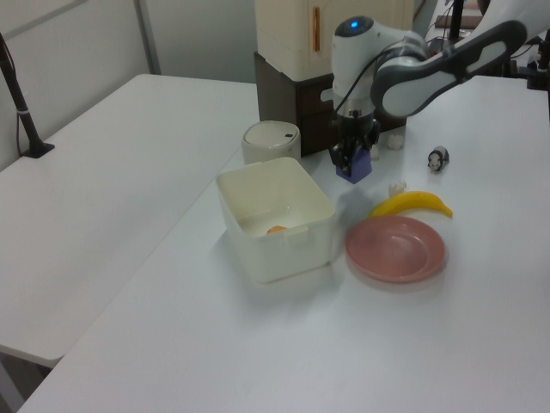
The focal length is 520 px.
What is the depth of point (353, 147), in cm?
111.4
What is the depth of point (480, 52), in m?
0.830
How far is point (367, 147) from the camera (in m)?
1.161
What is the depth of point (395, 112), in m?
0.907
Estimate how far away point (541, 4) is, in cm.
80.0
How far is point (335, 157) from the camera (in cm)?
111.6
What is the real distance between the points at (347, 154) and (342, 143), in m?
0.039
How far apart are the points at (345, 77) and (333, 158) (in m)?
0.205
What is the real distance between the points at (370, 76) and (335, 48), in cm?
8.7
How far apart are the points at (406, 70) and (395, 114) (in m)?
0.080
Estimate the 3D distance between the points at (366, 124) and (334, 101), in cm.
8.2
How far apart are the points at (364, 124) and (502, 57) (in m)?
0.297
